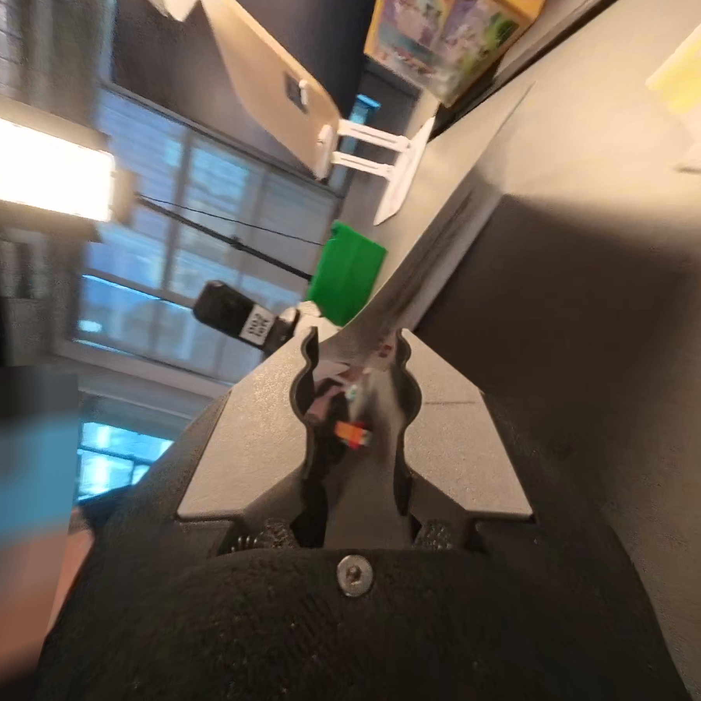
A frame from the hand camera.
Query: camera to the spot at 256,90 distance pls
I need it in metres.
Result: 0.60 meters
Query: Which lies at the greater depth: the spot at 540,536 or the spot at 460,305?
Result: the spot at 460,305
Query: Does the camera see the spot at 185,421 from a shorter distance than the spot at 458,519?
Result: no
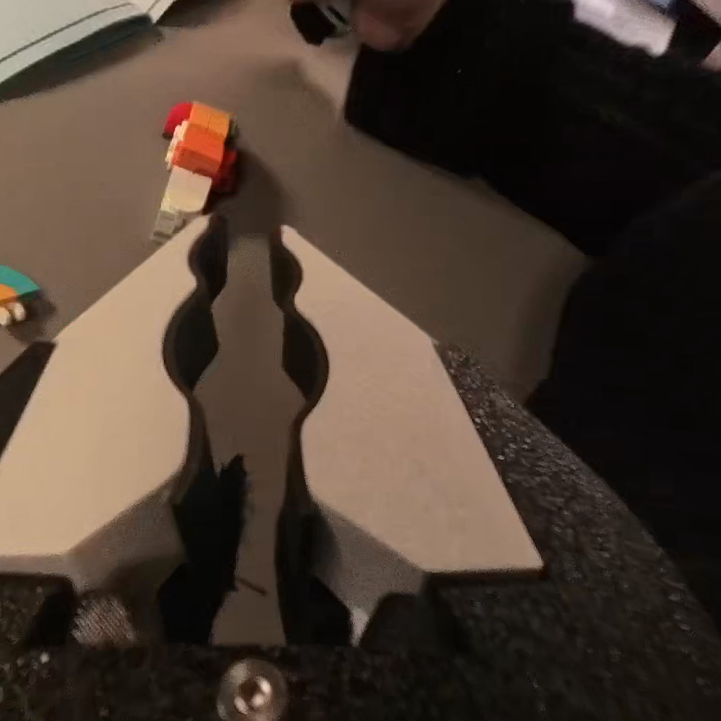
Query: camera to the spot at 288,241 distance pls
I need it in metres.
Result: 0.12 meters
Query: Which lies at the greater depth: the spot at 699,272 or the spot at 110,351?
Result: the spot at 699,272
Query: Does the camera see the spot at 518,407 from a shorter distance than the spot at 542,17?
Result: yes
